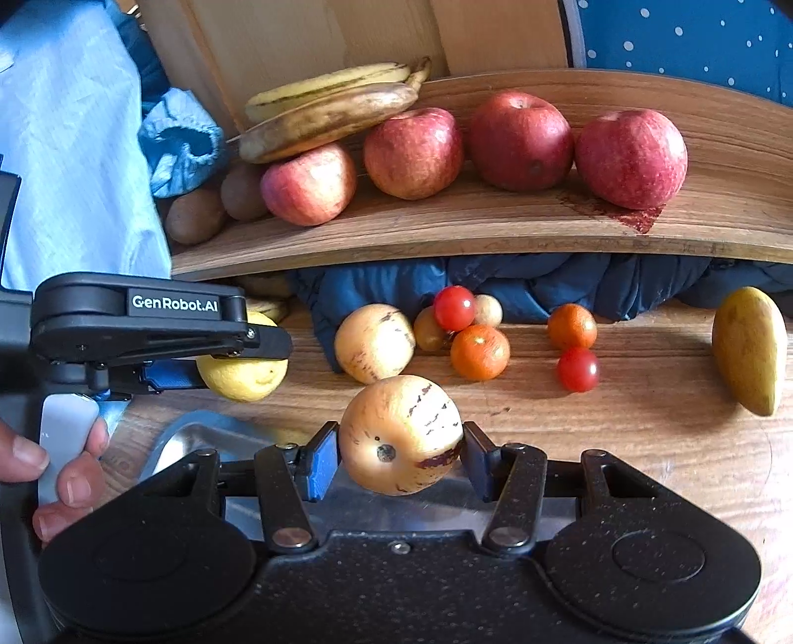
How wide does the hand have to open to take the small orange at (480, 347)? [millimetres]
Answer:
Roughly 34 mm.
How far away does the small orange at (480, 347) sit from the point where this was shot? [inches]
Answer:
Roughly 7.9 in.
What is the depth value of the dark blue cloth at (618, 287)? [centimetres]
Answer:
Roughly 20.1 cm.
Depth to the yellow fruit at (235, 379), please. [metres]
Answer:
Roughly 0.187 m.
